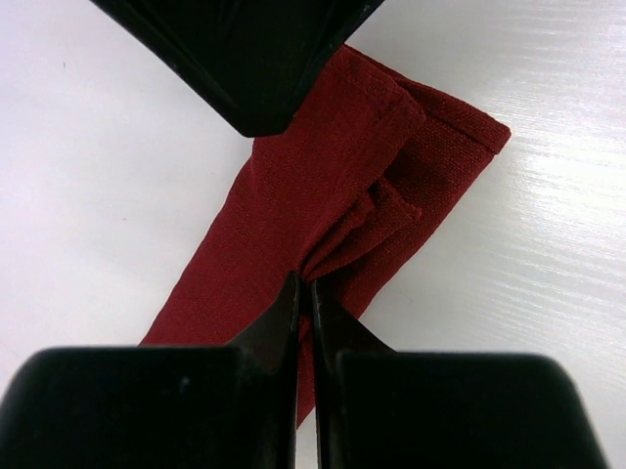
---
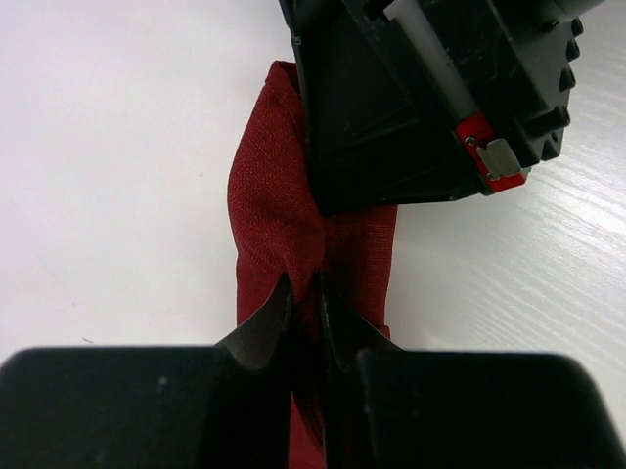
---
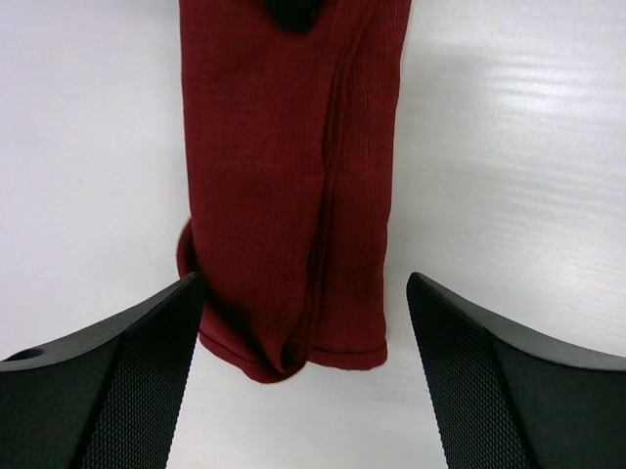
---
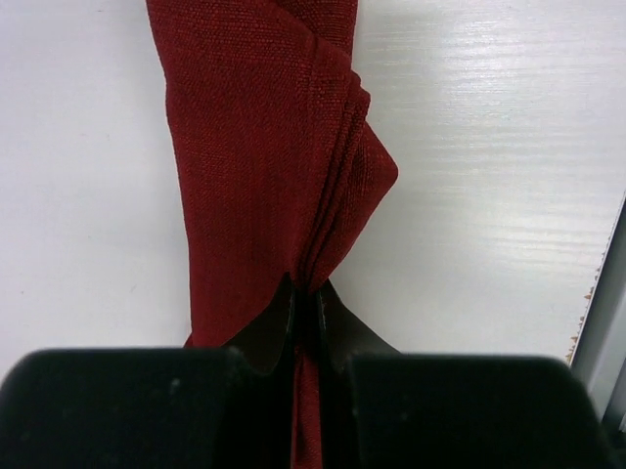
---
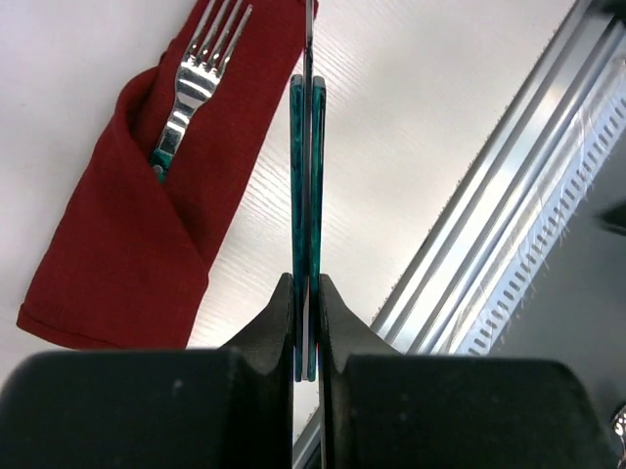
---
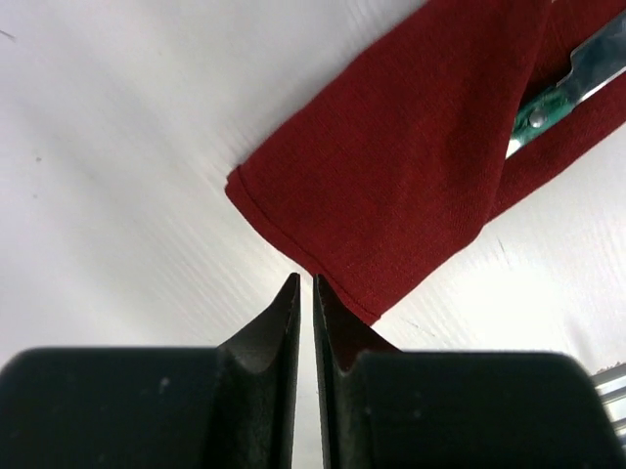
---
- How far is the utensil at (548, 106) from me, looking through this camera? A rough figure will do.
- 6 inches
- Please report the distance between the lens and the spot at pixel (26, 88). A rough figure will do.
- 7 inches
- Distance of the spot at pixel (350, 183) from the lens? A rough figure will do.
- 6 inches
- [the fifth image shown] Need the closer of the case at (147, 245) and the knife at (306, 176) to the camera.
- the knife
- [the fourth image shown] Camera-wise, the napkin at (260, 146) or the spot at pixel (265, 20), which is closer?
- the spot at pixel (265, 20)
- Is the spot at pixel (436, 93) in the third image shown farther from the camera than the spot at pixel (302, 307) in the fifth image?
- yep
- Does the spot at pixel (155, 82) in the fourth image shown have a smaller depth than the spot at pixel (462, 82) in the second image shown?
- nope
